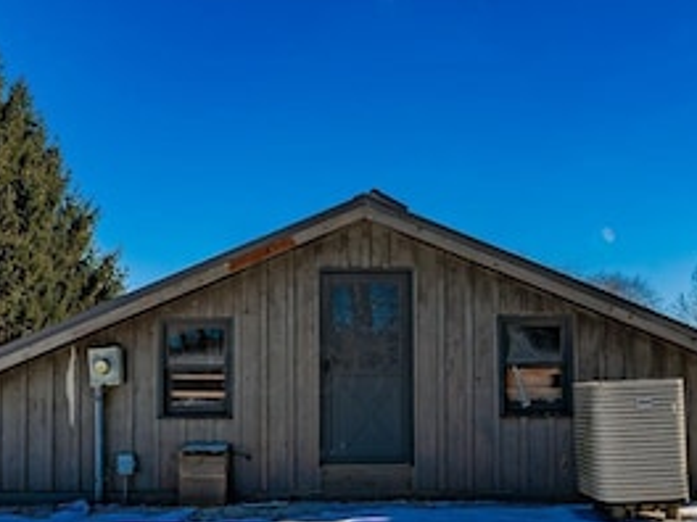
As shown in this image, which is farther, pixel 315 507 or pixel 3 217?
pixel 3 217

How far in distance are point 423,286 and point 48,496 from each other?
401 centimetres

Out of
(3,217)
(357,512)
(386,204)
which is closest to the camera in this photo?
(357,512)

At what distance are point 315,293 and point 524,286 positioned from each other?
198 centimetres

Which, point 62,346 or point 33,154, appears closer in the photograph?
point 62,346

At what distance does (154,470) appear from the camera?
674cm

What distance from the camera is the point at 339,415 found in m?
6.87

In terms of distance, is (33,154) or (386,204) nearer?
(386,204)

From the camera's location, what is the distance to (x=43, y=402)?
6.85 meters

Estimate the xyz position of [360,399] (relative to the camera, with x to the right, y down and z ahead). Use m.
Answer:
(0.12, 1.34, 6.89)

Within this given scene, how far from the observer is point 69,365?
271 inches

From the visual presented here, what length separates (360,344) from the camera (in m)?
6.97

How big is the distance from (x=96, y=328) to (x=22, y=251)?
1010cm

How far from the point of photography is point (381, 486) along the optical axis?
6687mm

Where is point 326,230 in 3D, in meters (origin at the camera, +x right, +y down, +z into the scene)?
(-0.20, -0.24, 7.05)

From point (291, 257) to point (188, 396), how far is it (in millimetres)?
1649

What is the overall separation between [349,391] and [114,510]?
2.37m

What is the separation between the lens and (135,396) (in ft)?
22.6

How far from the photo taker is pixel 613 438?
18.0ft

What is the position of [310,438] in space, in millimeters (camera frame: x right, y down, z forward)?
(-357, 1698, 6785)

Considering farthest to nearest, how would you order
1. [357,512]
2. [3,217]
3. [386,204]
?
1. [3,217]
2. [386,204]
3. [357,512]

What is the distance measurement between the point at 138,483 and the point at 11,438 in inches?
48.8

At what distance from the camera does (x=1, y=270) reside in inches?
607
